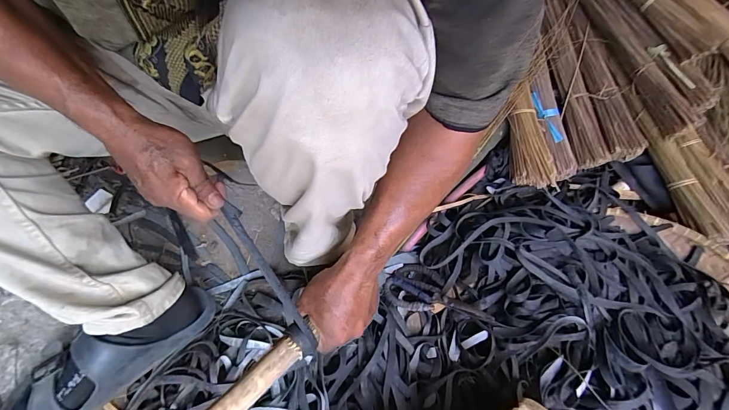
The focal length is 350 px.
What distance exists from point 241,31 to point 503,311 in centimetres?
58.9

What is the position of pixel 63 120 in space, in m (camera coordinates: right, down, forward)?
(-0.353, -0.099, 0.407)

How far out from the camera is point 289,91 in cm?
19.2

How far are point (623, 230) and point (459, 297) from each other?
35.3 cm

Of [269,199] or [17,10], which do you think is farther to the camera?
[269,199]

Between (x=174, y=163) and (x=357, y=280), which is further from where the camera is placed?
(x=357, y=280)

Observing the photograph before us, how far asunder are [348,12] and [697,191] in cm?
75.4

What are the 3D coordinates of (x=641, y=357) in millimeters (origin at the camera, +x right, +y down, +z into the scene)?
(425, 234, 531)

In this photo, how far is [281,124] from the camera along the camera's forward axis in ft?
0.681

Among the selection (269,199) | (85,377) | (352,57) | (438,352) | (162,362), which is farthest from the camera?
(269,199)

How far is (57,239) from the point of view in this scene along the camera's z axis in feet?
1.376

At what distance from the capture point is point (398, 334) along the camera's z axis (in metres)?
0.573

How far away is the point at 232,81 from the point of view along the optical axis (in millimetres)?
209

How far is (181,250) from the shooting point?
24.45 inches

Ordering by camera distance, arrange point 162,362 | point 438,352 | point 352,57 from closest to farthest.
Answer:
point 352,57
point 162,362
point 438,352

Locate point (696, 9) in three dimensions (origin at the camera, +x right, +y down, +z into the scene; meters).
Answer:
(0.588, -0.347, 0.614)

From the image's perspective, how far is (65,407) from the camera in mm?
441

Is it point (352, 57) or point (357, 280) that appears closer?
point (352, 57)

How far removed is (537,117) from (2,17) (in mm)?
786

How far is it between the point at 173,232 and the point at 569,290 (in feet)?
2.332

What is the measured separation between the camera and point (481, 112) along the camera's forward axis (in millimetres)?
337

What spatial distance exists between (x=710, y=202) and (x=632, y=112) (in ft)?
0.684

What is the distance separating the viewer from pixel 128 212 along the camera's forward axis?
0.645m
